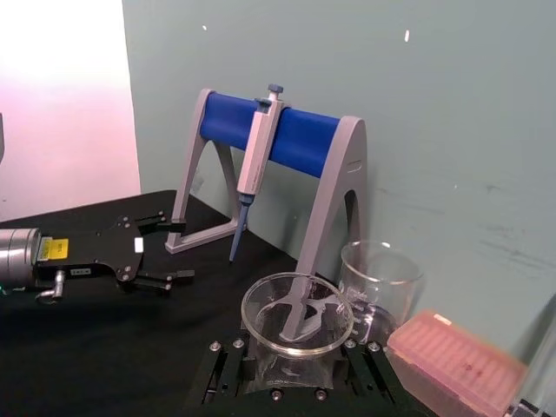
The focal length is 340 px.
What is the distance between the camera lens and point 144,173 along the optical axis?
1057 millimetres

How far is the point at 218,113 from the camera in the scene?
1.683 feet

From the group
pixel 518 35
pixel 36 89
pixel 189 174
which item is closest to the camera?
pixel 518 35

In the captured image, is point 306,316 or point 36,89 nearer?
point 306,316

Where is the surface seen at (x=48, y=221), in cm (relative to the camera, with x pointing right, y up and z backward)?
(-43.9, -2.4, -65.4)

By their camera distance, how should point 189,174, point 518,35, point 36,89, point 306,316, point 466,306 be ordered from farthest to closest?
point 36,89
point 189,174
point 466,306
point 518,35
point 306,316

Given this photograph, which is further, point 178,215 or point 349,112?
point 178,215

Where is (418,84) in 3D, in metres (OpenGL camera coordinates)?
(0.161, 0.140, -0.384)

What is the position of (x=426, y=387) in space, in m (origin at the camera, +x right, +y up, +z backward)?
(0.156, -0.186, -0.353)

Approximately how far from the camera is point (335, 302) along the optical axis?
0.516 ft

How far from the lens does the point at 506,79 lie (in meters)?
0.322

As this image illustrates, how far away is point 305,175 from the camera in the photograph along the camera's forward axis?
55.0cm

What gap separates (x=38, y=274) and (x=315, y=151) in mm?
310

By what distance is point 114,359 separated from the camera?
381 millimetres

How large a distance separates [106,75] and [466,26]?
35.51 inches

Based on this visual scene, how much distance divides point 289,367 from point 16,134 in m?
1.000

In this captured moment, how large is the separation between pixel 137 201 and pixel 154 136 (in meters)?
0.244

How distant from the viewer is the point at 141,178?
108.5 centimetres

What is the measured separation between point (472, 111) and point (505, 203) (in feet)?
0.329

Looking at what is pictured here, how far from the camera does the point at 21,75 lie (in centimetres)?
81.5

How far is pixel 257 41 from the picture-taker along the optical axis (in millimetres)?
559

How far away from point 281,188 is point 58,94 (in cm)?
68.5

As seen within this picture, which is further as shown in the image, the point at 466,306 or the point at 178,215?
the point at 178,215
